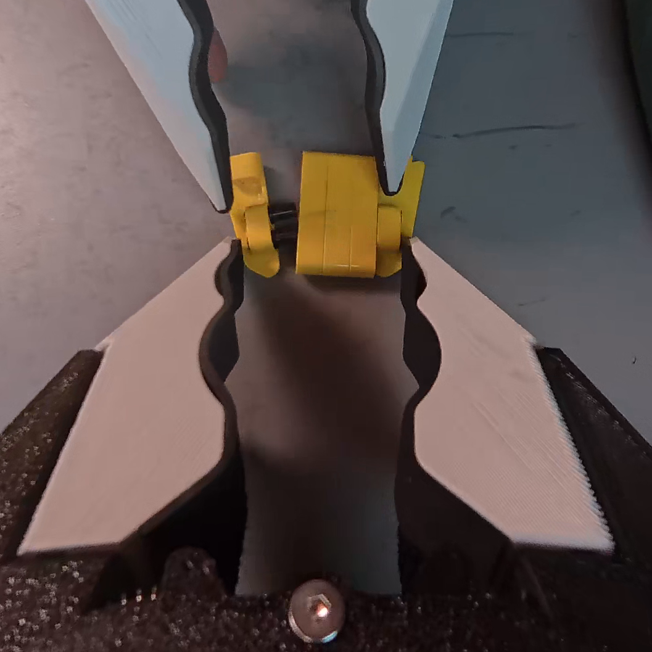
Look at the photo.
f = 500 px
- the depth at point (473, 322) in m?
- about 0.102 metres
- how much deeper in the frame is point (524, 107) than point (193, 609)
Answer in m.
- about 0.111 metres
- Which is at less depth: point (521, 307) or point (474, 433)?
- point (474, 433)
